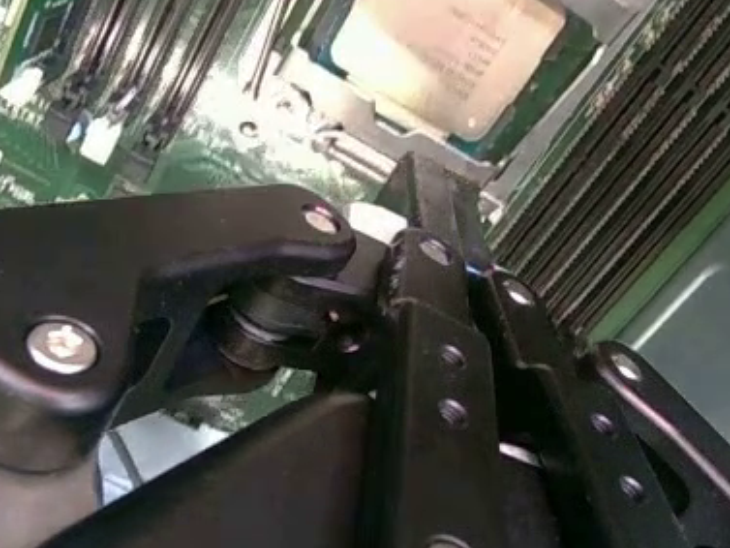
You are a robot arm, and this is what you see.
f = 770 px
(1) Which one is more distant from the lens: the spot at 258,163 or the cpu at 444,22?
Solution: The spot at 258,163
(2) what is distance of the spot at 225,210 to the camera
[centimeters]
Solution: Approximately 10.5 cm
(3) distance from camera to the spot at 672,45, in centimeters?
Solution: Approximately 17.9 cm
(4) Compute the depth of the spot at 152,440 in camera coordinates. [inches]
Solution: Approximately 10.6 in
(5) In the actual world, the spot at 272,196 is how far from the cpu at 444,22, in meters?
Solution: Approximately 0.080 m
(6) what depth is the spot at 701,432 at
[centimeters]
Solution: Approximately 11.2 cm
